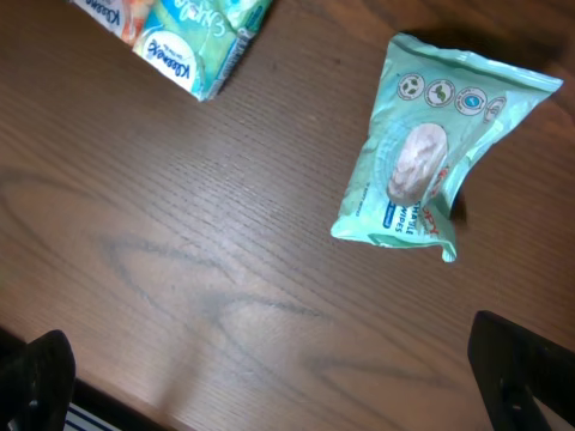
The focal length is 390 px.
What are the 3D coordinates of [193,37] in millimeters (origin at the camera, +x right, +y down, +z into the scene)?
(-52, -98, 210)

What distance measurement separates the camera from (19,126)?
0.279 meters

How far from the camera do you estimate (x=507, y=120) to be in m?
0.204

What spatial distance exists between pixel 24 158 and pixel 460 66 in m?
0.307

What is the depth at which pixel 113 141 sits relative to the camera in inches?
10.67

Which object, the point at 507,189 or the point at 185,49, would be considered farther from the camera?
the point at 507,189

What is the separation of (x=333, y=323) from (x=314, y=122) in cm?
14.9

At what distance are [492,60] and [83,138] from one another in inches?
10.36

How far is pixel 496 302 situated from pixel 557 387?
0.220m

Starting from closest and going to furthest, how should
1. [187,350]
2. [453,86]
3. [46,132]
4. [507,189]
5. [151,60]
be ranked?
[453,86]
[151,60]
[507,189]
[46,132]
[187,350]

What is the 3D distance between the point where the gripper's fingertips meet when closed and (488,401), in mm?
53

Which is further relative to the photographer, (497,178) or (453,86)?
(497,178)

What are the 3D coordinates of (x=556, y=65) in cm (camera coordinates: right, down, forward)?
(14.3, -8.0, 21.6)

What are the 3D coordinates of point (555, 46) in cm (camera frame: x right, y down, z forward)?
(14.0, -8.9, 21.3)

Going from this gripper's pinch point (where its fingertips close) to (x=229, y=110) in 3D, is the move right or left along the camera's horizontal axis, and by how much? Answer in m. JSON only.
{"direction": "left", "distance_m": 0.031}

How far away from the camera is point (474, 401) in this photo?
0.299 metres

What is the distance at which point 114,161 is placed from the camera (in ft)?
0.905

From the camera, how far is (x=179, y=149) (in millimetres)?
265

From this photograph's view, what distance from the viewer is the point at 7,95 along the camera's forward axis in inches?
10.67

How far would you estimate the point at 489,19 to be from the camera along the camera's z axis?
0.699 feet

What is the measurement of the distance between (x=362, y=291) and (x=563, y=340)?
0.441 feet

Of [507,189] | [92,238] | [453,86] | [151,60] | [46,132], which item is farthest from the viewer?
[92,238]

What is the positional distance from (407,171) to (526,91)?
0.218 feet

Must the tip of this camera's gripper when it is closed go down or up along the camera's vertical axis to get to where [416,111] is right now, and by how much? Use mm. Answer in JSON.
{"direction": "up", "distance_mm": 89}

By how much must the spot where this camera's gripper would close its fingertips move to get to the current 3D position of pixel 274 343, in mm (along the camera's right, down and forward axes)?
(-4, 67, 215)

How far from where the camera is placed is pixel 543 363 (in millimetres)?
75
